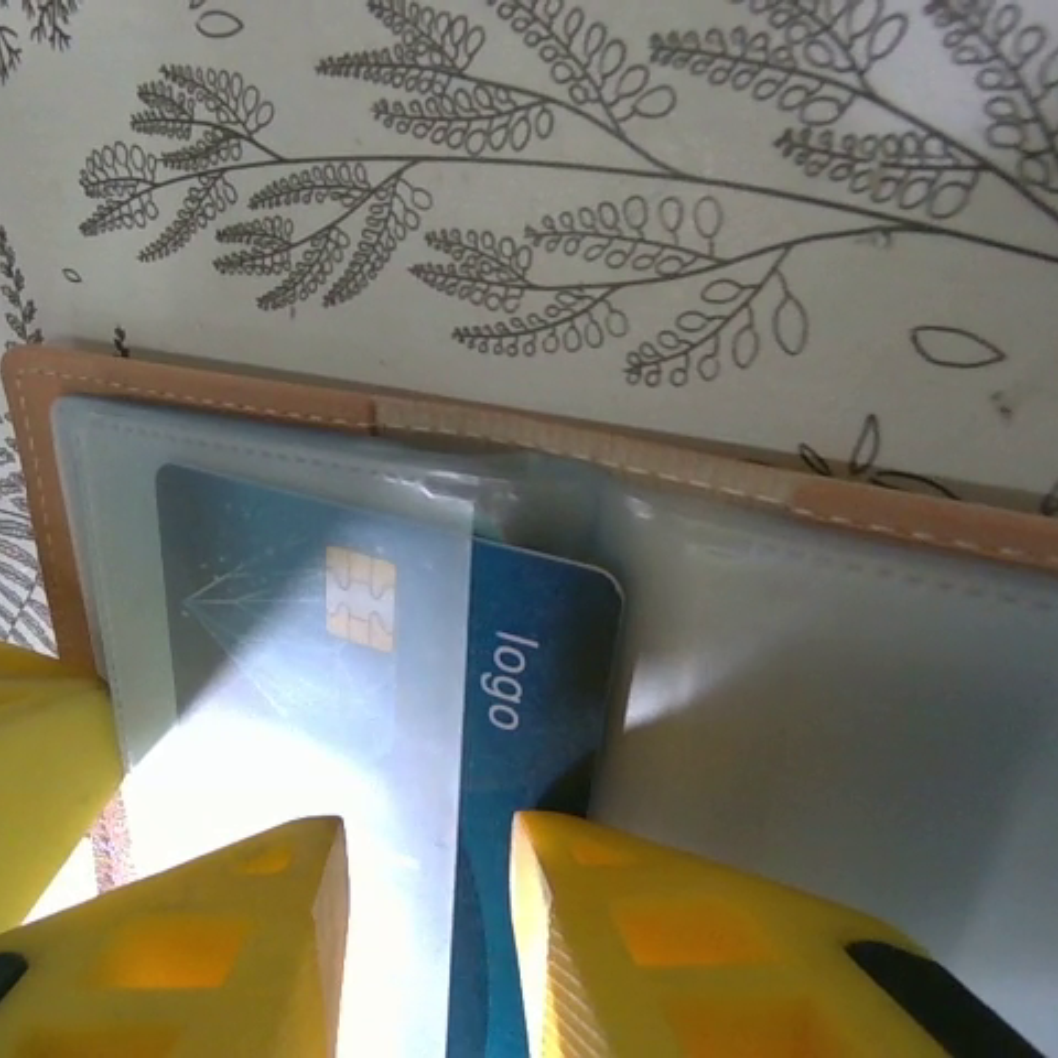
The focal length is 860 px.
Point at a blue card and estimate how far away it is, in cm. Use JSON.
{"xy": [536, 664], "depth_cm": 8.4}
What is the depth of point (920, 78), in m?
0.063
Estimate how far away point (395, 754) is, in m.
0.097
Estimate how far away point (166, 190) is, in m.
0.101
